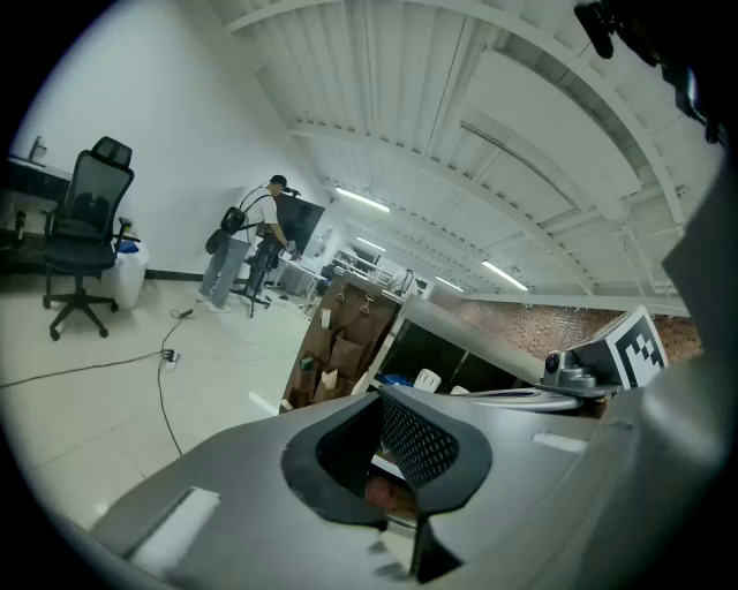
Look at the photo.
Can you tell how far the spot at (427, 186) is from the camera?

~2.25 meters

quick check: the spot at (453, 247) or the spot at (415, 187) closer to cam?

the spot at (415, 187)

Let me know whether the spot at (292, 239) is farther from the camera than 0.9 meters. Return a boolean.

true

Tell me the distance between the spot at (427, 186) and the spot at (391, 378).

~2.65 meters

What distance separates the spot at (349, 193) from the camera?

~2.89 meters

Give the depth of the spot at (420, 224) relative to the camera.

~3.30 meters

